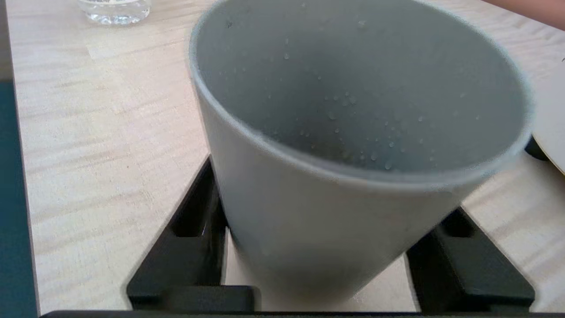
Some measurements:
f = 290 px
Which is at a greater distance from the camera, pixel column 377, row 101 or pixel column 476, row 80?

Pixel column 377, row 101

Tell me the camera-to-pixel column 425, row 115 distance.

0.091 m

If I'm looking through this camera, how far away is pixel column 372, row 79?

0.103 m

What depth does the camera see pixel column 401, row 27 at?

0.091 m

